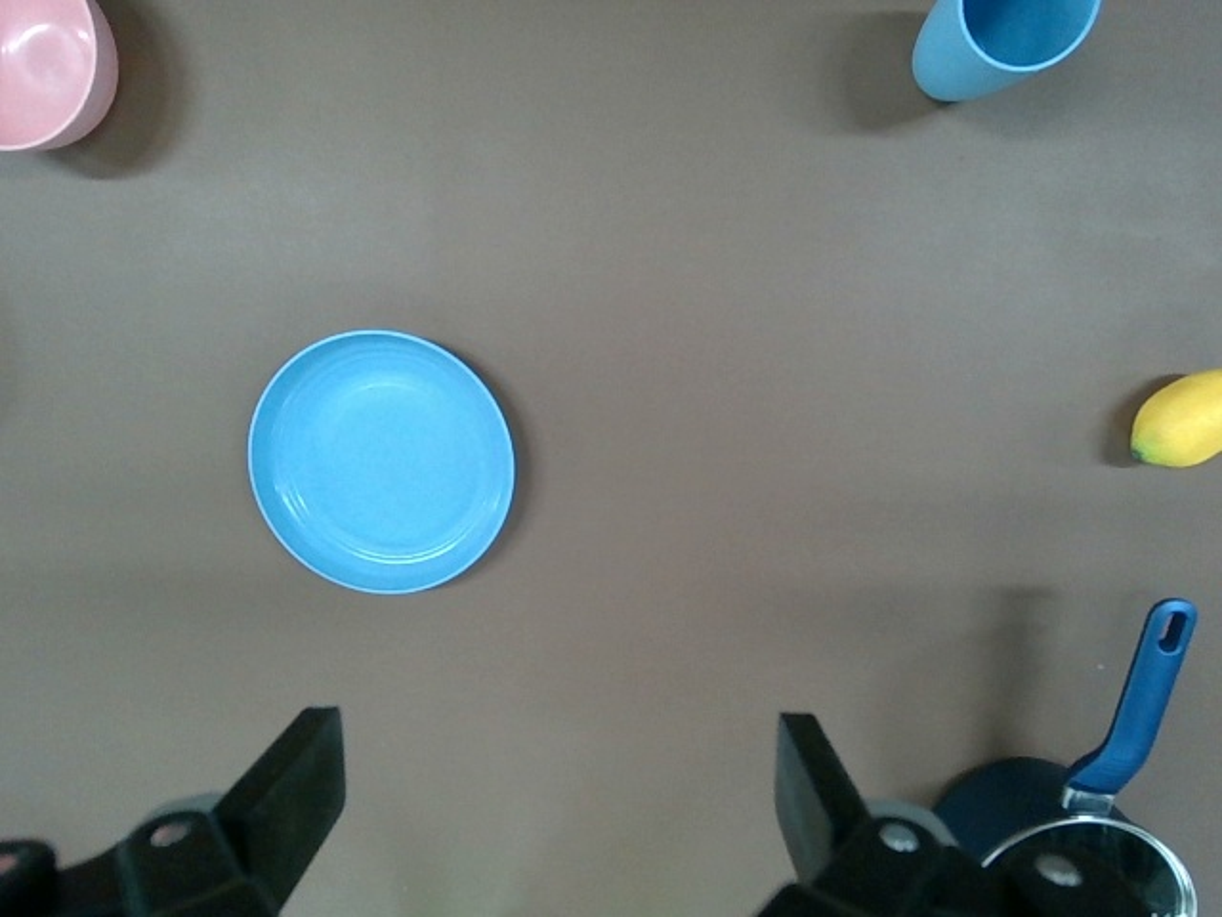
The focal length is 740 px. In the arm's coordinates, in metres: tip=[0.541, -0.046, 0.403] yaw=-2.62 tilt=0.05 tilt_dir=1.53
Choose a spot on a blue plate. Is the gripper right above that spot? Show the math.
Blue plate: at (380, 463)
Where the gripper would land: (611, 454)
Offset right in the picture: about -0.175 m
Offset up in the picture: about -0.003 m
Picture right, in the arm's axes = (cos(yaw), sin(yaw)) = (cos(-2.62), sin(-2.62)) = (-0.867, -0.498)
Picture up, in the arm's axes = (-sin(yaw), cos(yaw)) = (0.498, -0.867)
Move = offset right * picture right + offset up * picture up = -0.175 * (-0.867, -0.498) + (-0.003) * (0.498, -0.867) = (0.150, 0.090) m
New position = tip + move = (0.541, -0.046) + (0.150, 0.090) = (0.691, 0.044) m
Distance to move = sqrt(0.150^2 + 0.090^2) = 0.175 m
Lined up (within 0.02 m)? 0.175 >= 0.02, so no
